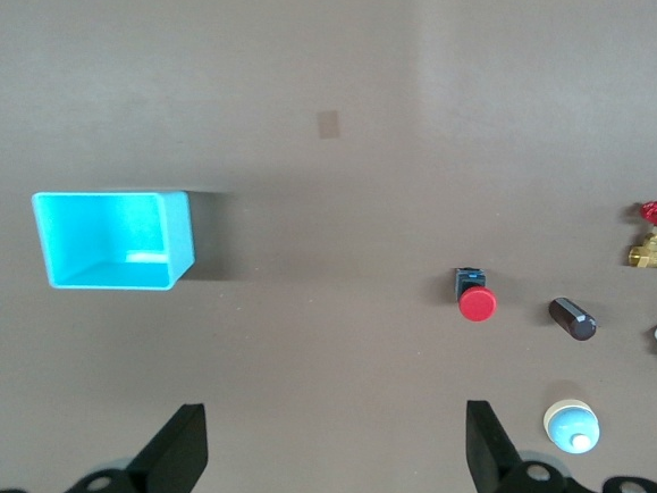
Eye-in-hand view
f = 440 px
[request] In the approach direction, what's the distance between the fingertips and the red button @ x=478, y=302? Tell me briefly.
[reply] The along-axis distance from the fingertips to the red button @ x=478, y=302 works out to 291 mm.
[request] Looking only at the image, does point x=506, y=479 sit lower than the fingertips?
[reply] Yes.
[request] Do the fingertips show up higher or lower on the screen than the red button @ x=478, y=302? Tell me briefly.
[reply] The fingertips are lower in the photo.
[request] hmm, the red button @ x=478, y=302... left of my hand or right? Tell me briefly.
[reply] To bring the tool in line with the red button @ x=478, y=302, nudge it right.
